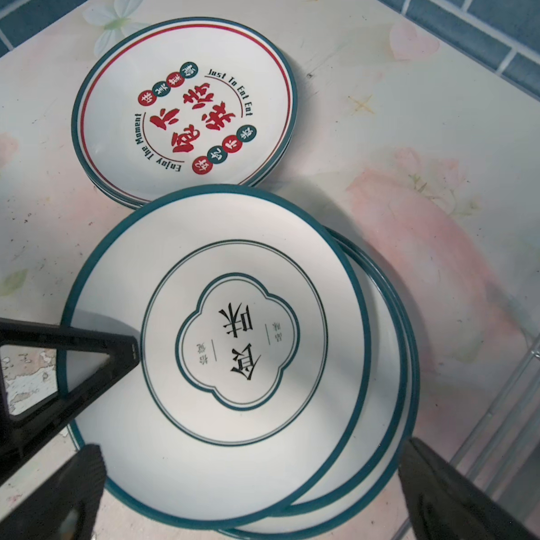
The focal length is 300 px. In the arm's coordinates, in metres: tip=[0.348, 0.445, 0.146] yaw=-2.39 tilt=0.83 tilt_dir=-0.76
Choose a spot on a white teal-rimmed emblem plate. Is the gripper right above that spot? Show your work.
White teal-rimmed emblem plate: pixel (214, 328)
Spot straight below the gripper: (253, 432)
Gap right in the picture ~ -0.024 m
Gap up in the picture ~ 0.057 m
Picture right, in the arm's axes = (cos(yaw), sin(yaw)) = (cos(-2.39), sin(-2.39)) = (-0.731, -0.683)
Picture up, in the arm's axes = (-sin(yaw), cos(yaw)) = (0.683, -0.731)
Move = gap right * picture right + gap up * picture up = -0.024 * (-0.731, -0.683) + 0.057 * (0.683, -0.731) = (0.056, -0.025) m
New position = tip + move = (0.348, 0.445) + (0.056, -0.025) = (0.404, 0.420) m
Distance to move = sqrt(0.056**2 + (-0.025)**2) = 0.061 m
Lined up (within 0.02 m)? 0.061 >= 0.02, so no
